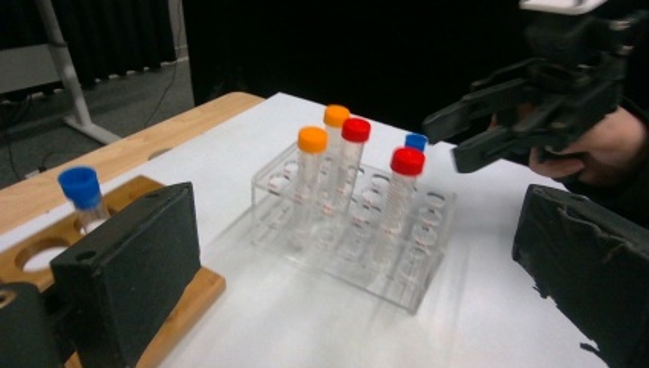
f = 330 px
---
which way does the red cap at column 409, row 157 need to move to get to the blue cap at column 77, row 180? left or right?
left
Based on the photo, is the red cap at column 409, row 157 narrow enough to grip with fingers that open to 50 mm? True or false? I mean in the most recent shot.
true
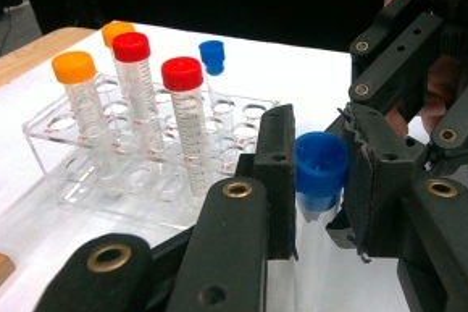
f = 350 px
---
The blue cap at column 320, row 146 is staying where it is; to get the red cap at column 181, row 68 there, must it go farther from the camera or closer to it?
closer
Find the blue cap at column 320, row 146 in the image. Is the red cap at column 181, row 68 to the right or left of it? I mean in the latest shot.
left
